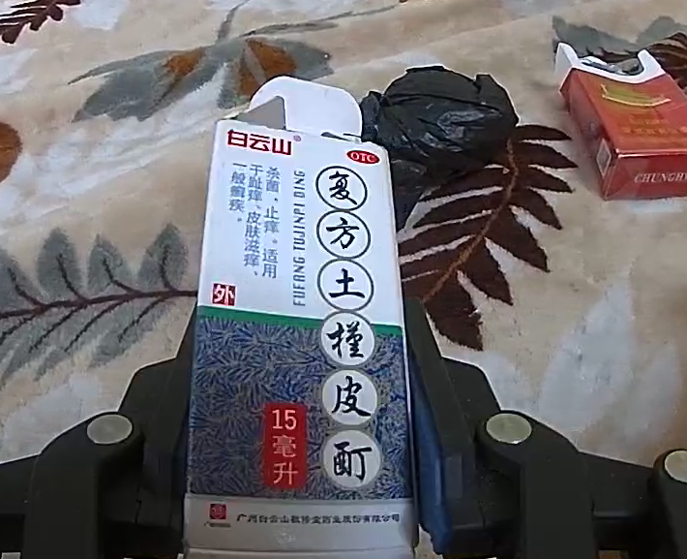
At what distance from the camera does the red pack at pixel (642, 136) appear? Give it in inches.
The depth is 8.5 in.
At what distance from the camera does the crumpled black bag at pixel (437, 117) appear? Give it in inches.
The depth is 8.2 in.
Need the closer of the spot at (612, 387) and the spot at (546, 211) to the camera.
The spot at (612, 387) sits closer.
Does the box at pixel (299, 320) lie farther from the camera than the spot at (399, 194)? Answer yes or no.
no
